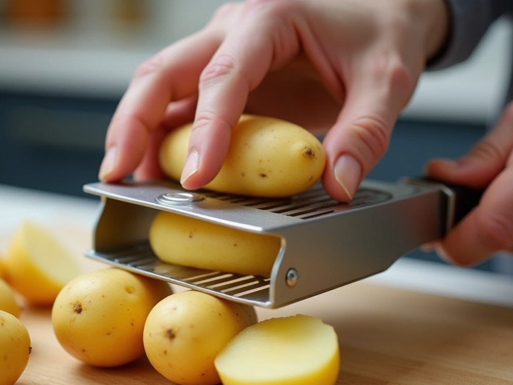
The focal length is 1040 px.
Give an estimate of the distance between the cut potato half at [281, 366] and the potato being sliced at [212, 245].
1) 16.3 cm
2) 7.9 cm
2
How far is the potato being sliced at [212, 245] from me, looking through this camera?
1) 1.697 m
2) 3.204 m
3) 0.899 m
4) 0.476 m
4
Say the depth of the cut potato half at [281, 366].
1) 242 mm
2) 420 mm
2
